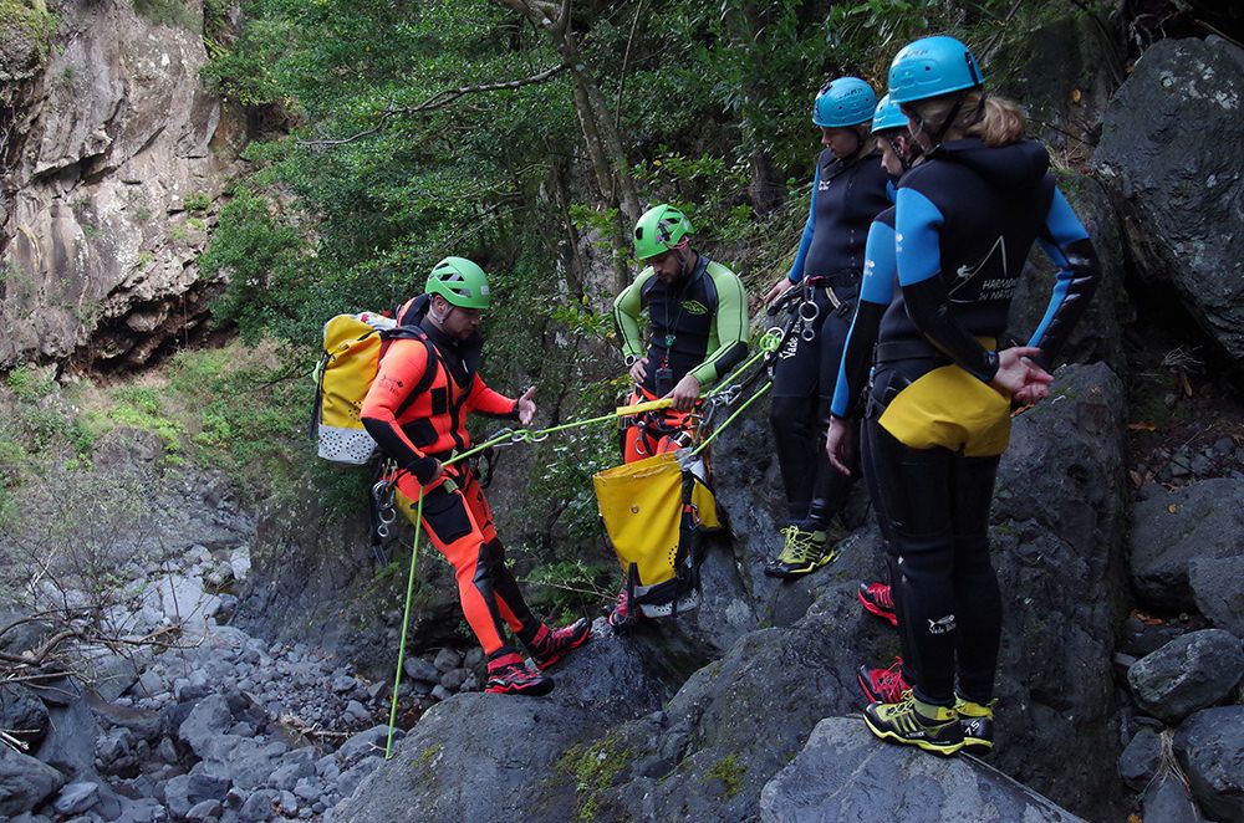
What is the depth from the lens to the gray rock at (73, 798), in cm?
790.2
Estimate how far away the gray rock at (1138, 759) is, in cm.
394.3
